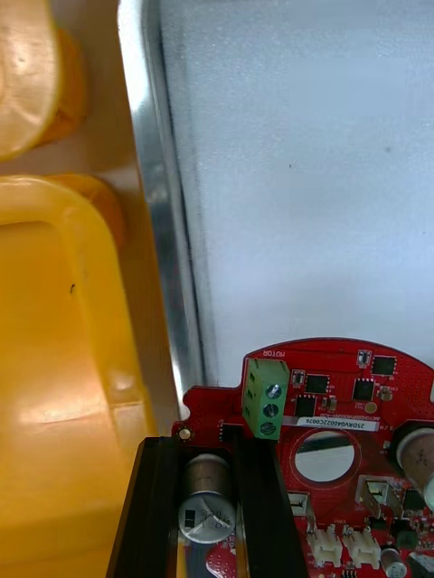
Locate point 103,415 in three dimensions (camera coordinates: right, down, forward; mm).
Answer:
(-66, 86, 223)

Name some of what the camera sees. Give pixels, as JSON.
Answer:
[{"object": "board", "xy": [348, 410]}]

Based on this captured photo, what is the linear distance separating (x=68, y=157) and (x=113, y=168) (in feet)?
0.070

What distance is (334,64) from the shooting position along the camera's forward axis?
160mm

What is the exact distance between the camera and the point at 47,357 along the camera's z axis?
204 millimetres

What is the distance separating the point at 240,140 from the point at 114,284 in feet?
0.311

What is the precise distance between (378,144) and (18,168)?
175 mm

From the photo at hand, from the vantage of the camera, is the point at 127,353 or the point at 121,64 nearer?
the point at 127,353

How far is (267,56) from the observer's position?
0.156 metres

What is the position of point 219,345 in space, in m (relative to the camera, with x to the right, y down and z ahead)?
(0.006, 0.038, 0.208)

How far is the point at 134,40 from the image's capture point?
132mm

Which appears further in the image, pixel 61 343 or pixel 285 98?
pixel 61 343

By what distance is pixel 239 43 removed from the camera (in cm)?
15.3

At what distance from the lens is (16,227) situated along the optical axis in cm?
17.6

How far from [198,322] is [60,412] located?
10.6 cm

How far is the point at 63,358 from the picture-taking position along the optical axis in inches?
8.09

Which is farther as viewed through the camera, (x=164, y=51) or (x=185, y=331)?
(x=185, y=331)

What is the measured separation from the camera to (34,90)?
0.321 ft
